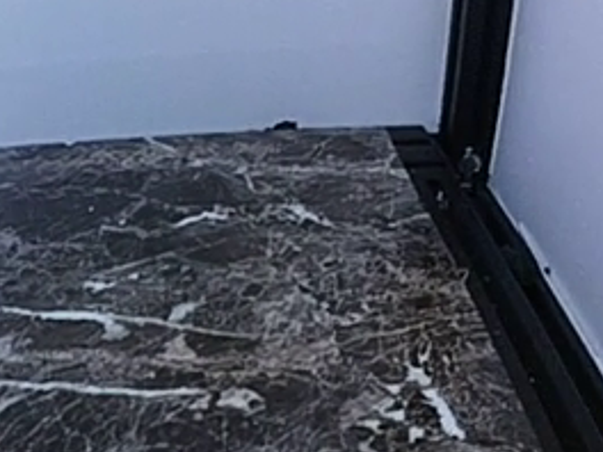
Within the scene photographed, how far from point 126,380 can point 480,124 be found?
0.31 m

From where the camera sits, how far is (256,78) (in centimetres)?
49.0

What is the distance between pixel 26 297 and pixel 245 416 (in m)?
0.12

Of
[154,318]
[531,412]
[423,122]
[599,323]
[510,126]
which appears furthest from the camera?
[423,122]

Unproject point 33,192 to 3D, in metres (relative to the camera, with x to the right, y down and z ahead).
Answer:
(-0.142, -0.018, 0.397)

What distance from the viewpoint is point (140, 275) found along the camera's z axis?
1.116ft

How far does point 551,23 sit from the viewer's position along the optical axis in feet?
1.37

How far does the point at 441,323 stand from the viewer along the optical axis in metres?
0.32

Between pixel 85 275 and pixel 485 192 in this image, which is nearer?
pixel 85 275

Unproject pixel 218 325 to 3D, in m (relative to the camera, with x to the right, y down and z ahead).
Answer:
(-0.034, 0.040, 0.314)

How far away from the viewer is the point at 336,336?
311 mm

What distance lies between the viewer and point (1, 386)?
0.908ft

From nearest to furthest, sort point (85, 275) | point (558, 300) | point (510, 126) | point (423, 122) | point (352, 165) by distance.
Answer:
1. point (85, 275)
2. point (558, 300)
3. point (352, 165)
4. point (510, 126)
5. point (423, 122)

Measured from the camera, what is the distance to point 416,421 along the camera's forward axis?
27.3 centimetres

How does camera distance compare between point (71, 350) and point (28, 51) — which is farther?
point (28, 51)

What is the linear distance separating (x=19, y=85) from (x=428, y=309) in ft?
0.97

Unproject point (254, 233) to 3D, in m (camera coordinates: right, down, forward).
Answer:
(-0.022, 0.004, 0.370)

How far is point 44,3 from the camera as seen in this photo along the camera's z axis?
440 mm

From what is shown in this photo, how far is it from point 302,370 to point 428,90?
0.909ft

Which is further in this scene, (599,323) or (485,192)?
(485,192)

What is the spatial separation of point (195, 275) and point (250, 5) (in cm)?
19.9

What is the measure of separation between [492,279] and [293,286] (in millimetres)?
106

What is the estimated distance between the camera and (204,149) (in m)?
0.44
